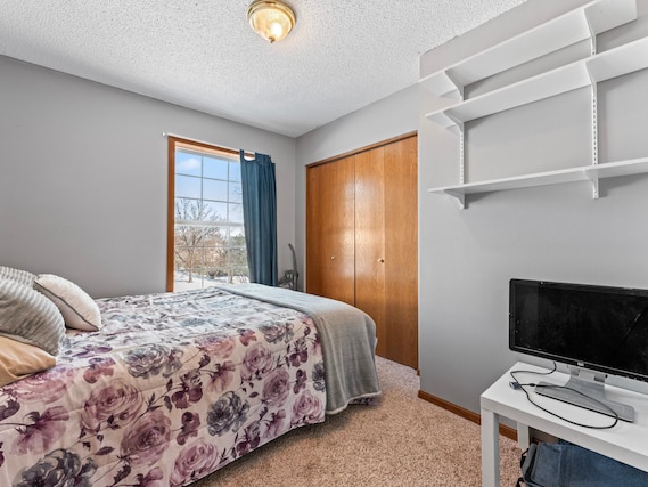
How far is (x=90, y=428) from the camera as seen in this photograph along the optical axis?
1113 millimetres

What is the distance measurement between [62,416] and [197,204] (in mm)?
2496

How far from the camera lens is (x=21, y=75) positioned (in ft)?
7.46

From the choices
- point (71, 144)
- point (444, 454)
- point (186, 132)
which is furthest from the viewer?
point (186, 132)

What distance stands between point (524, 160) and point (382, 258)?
5.12 ft

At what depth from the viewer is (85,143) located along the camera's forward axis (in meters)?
2.54

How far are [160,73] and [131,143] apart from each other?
70cm

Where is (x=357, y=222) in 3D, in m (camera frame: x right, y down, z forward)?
(0.35, -0.22, 3.34)

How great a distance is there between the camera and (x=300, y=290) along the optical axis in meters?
3.97

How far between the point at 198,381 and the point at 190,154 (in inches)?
101

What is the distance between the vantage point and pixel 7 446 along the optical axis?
96 cm

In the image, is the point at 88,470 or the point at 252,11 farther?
the point at 252,11

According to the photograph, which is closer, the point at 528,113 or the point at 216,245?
the point at 528,113

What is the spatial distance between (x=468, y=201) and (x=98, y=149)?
297 cm

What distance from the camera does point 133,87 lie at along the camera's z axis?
2672 mm

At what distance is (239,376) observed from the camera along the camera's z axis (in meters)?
1.53

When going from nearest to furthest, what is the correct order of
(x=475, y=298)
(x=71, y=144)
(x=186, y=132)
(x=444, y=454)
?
(x=444, y=454)
(x=475, y=298)
(x=71, y=144)
(x=186, y=132)

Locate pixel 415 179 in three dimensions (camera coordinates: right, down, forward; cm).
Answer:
(82, -58, 279)

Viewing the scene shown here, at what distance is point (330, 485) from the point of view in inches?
56.5

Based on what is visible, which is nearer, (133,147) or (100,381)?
(100,381)

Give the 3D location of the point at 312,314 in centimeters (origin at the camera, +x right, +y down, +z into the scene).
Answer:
(-7, 45, 195)

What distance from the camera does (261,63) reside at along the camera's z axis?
7.71 ft

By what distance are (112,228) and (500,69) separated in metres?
3.13
